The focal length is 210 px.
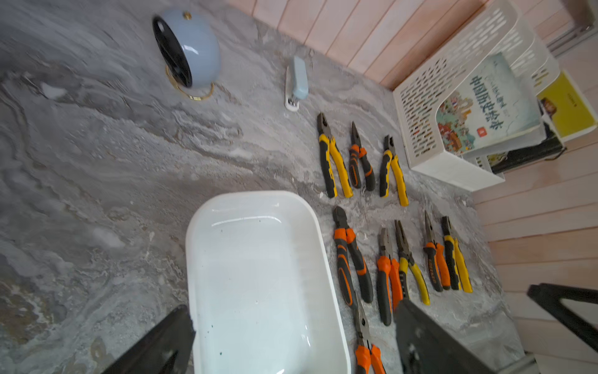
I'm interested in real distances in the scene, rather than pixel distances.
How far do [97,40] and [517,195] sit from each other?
1.002m

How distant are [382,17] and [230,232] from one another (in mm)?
552

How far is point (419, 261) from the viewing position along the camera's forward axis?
1.493ft

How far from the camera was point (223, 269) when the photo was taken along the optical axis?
10.52 inches

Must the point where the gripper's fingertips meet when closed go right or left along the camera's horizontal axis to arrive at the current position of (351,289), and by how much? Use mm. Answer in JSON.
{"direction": "right", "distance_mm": 90}

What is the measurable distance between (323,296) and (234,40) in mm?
452

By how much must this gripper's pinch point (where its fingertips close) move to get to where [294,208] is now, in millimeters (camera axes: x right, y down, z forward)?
(1, -28, 199)

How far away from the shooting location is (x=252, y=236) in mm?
297

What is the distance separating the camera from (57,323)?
0.630 ft

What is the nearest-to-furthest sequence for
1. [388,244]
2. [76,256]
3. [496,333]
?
[76,256] → [388,244] → [496,333]

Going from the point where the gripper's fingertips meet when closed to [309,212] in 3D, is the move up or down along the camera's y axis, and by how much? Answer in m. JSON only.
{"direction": "up", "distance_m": 0.023}

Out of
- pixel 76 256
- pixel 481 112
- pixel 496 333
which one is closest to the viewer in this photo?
pixel 76 256

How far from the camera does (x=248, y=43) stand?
0.422 meters

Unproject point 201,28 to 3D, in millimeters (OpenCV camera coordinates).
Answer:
(-113, -188, 257)

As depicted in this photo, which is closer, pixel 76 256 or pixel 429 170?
pixel 76 256

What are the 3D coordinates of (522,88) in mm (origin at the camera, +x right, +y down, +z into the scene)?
(469, -196, 428)

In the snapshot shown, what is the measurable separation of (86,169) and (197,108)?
15.7 cm

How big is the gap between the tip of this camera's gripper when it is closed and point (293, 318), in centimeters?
22.2

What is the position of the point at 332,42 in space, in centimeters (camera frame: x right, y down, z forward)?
(9.7, -34.9, 52.5)

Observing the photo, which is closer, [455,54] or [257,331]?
[257,331]

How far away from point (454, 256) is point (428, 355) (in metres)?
0.542

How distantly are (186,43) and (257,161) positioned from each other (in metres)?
0.167

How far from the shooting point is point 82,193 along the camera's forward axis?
23.0 centimetres

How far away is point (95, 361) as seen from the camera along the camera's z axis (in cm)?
19.5

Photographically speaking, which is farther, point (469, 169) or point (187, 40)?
point (469, 169)

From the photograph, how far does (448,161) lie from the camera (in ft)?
1.699

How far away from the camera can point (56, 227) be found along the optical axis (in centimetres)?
21.2
